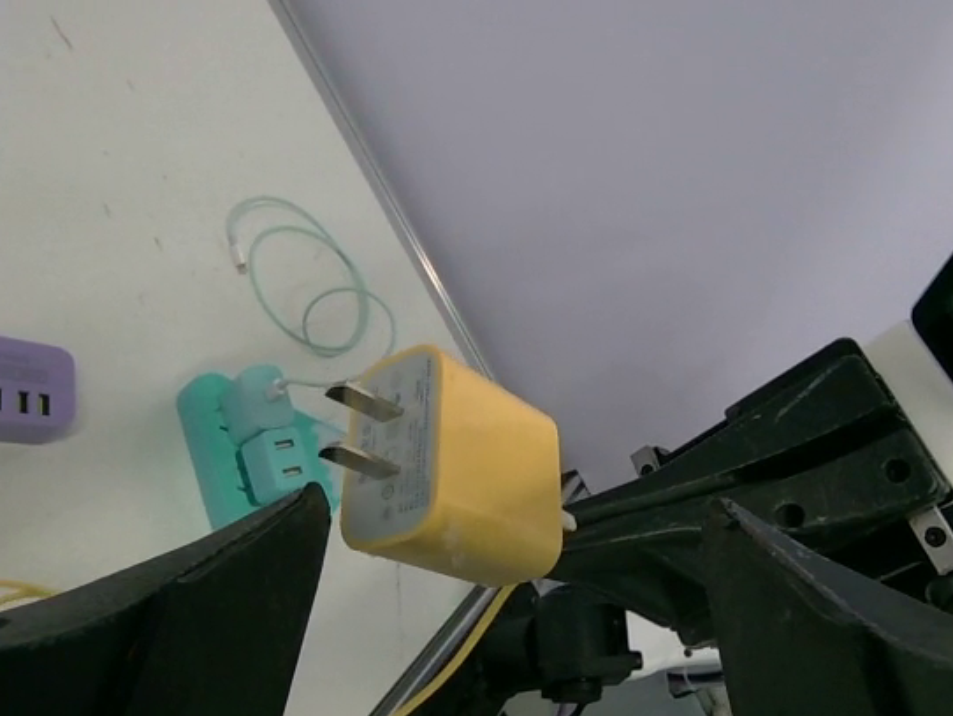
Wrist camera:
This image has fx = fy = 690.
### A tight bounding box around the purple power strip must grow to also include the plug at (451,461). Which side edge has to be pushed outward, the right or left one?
right

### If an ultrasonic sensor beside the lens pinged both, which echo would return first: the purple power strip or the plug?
the plug

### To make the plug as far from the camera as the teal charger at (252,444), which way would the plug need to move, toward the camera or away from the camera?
away from the camera

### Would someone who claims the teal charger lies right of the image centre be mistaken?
yes

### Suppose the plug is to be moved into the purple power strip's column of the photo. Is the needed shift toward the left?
yes

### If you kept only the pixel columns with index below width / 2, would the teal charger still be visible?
yes

